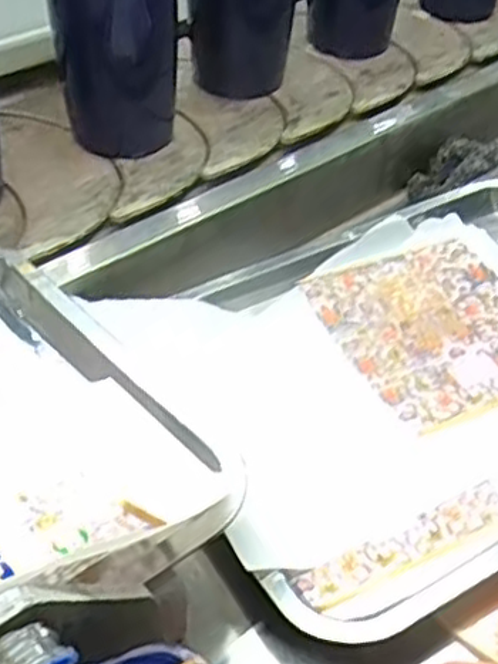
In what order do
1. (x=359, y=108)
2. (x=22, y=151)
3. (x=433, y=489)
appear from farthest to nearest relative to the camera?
(x=359, y=108), (x=22, y=151), (x=433, y=489)

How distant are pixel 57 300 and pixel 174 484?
0.142m

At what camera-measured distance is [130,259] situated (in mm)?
539

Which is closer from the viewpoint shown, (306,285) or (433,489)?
(433,489)

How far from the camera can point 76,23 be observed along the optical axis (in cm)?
59.5

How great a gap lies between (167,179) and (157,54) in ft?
0.284

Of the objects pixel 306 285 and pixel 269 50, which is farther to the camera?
pixel 269 50

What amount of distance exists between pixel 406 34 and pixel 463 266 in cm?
32.7

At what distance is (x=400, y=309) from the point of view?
54.7 centimetres

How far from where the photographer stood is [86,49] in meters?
0.605

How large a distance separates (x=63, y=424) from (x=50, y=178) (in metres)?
0.255

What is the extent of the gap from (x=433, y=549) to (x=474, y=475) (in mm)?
55

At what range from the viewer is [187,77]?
0.736m

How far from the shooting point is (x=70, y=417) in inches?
16.48

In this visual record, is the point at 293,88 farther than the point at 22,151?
Yes

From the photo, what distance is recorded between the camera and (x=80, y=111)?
0.631 m

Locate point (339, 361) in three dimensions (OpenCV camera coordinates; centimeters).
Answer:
(5.5, 1.8, 51.0)

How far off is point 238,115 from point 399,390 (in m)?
0.300

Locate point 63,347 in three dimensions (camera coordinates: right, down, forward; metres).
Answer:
(-0.096, 0.009, 0.453)

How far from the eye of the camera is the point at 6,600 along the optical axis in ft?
0.828

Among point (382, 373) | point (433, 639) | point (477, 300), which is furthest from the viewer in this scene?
point (477, 300)

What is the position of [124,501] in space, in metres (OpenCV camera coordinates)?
(-0.054, 0.075, 0.373)

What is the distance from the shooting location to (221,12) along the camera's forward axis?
2.230 ft
